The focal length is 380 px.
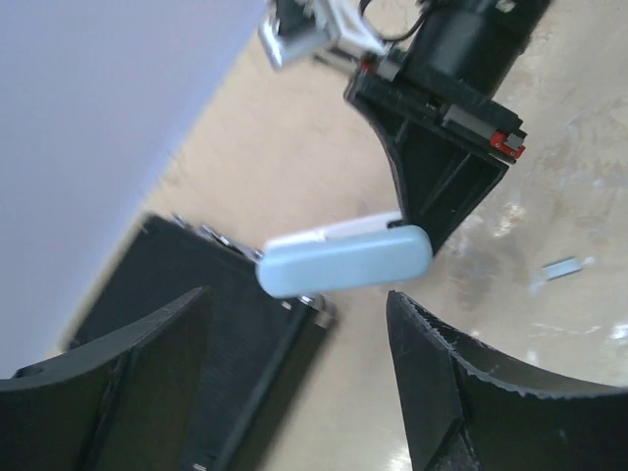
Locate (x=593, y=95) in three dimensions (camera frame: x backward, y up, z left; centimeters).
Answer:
(-37.8, 14.3, -27.3)

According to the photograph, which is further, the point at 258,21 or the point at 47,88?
the point at 258,21

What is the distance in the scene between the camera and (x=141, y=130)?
61.9 centimetres

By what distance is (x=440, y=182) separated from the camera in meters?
0.229

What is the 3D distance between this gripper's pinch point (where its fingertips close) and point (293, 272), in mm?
77

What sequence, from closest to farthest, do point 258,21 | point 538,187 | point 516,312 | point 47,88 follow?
point 516,312
point 538,187
point 47,88
point 258,21

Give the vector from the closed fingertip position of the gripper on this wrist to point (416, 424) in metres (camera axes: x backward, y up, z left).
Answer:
(0.038, -0.030, -0.036)

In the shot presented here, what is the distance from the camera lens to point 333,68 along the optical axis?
55.6 centimetres

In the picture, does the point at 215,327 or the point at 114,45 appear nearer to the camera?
the point at 215,327

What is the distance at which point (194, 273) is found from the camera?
42.6cm

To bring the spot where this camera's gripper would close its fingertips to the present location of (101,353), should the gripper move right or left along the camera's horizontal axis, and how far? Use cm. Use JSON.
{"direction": "left", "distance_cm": 4.1}

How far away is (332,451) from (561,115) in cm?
39.8

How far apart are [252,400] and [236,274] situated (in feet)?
0.416

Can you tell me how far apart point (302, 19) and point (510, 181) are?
276mm

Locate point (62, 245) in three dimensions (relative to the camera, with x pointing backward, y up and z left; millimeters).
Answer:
(-577, -11, 394)

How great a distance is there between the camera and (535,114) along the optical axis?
1.297 feet

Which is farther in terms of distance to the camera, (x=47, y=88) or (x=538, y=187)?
(x=47, y=88)

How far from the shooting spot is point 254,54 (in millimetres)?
658

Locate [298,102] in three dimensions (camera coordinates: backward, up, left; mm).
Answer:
(-558, 199, 31)

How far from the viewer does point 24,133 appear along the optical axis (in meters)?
0.499

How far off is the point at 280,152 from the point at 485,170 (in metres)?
0.355

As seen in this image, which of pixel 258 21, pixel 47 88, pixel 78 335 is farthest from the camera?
pixel 258 21

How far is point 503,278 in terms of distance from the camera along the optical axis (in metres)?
0.346

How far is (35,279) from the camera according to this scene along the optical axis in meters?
0.563

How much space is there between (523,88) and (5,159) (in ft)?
2.096

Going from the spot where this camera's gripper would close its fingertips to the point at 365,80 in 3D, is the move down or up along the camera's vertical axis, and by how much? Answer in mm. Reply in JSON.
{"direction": "up", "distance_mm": 106}

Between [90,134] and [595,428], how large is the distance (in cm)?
66.1
